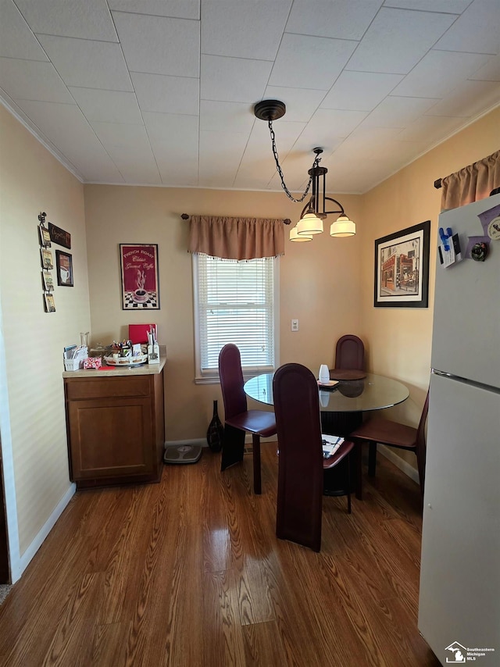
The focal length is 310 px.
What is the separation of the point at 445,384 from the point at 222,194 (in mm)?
2699

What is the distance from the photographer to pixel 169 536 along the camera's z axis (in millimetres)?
2010

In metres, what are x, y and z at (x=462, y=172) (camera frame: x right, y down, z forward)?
(1.34, -1.01, 1.98)

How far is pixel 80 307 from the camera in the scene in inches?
108

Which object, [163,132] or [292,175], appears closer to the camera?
[163,132]

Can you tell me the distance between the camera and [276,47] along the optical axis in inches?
54.3

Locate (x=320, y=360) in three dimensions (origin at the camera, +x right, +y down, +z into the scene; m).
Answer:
(0.77, 0.29, 3.43)

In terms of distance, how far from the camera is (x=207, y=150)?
233 centimetres

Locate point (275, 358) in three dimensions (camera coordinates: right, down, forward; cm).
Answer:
(27, 27, 336)

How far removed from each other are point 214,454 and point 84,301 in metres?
1.91

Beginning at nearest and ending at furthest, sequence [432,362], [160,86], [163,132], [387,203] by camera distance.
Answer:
[432,362] < [160,86] < [163,132] < [387,203]

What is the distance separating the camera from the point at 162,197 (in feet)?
9.98

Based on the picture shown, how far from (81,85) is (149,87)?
1.12ft

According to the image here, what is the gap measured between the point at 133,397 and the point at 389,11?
263cm

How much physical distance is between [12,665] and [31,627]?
16 centimetres

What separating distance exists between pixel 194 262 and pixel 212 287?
0.99 ft

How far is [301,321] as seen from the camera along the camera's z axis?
11.0ft

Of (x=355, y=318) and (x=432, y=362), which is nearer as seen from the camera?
(x=432, y=362)

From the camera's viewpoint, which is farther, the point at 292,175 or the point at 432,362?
the point at 292,175

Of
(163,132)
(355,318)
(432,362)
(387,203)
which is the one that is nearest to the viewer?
(432,362)

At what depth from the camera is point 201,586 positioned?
164 centimetres

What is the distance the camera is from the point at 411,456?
2.67 m

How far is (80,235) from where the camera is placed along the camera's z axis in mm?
2807
